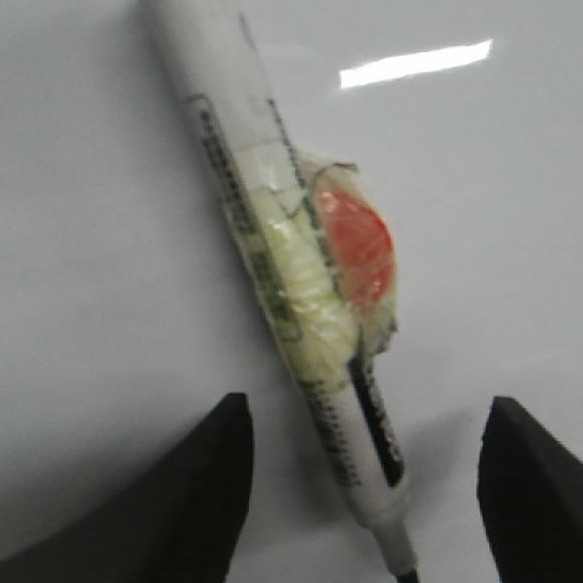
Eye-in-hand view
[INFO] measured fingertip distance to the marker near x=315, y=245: 4 cm.
